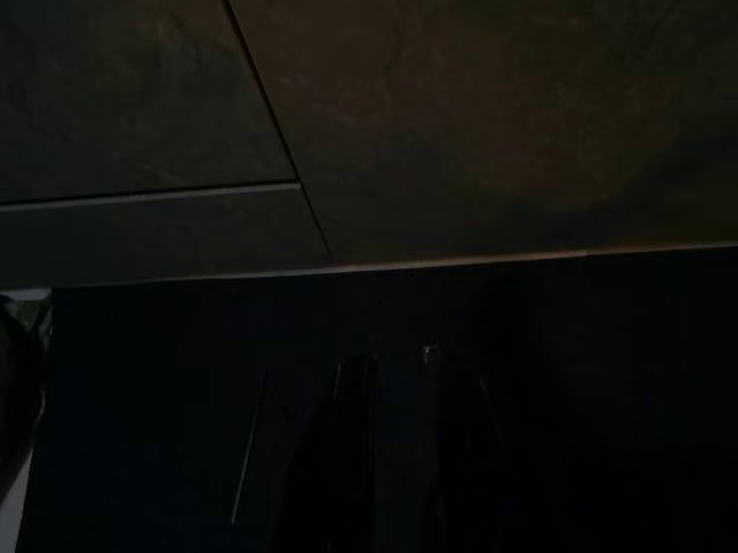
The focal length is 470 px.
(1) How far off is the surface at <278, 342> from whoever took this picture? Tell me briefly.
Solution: Looks like 0.711 m.
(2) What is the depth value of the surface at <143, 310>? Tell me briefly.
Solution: It's about 0.720 m away.
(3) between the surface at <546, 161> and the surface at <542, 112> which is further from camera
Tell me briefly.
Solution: Farther: the surface at <546, 161>
